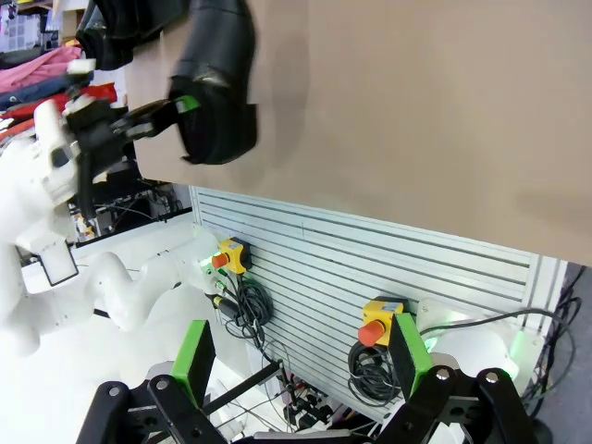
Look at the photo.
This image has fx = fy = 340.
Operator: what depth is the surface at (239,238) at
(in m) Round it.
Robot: 0.96 metres
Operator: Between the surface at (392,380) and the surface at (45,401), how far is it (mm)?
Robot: 1291 millimetres
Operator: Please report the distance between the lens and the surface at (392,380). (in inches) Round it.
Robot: 26 inches
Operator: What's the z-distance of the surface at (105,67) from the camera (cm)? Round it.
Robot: 64 centimetres
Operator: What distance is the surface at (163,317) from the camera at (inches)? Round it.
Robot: 50 inches
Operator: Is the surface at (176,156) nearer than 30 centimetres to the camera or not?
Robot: nope
